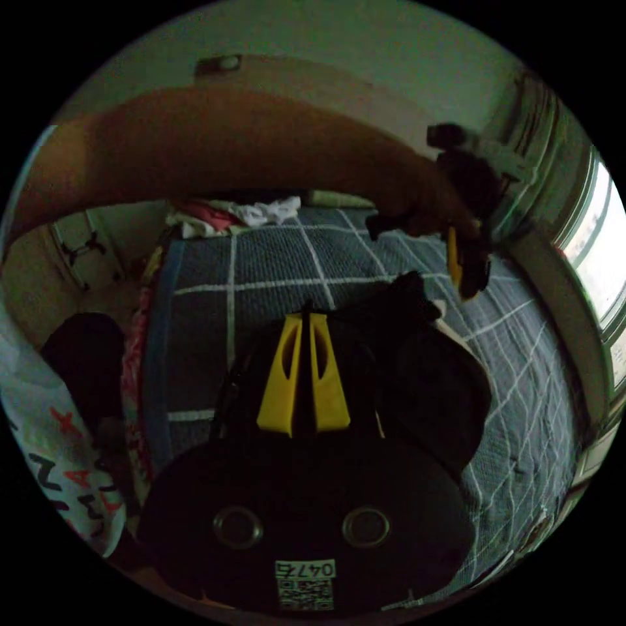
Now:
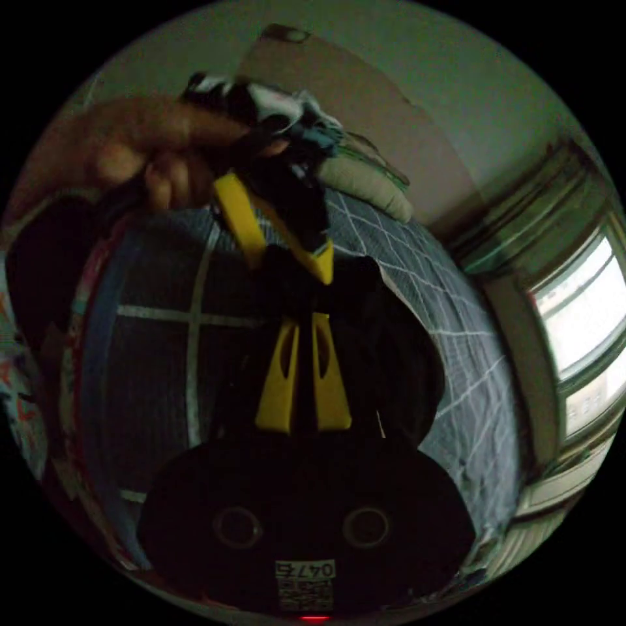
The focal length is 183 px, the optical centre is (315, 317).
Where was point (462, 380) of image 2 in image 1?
[507, 376]
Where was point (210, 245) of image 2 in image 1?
[231, 331]
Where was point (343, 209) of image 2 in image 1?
[349, 228]
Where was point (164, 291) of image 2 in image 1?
[205, 392]
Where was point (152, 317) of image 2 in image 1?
[203, 418]
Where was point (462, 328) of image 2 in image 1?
[499, 313]
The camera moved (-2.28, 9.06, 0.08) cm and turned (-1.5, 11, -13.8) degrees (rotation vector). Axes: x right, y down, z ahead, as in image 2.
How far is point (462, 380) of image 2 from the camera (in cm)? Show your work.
In image 1: (507, 376)
Lens distortion: too large to triangulate
Estimated depth ≈ 46.8 cm
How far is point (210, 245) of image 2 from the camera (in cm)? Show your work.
In image 1: (231, 331)
Lens distortion: too large to triangulate
Estimated depth ≈ 25.3 cm
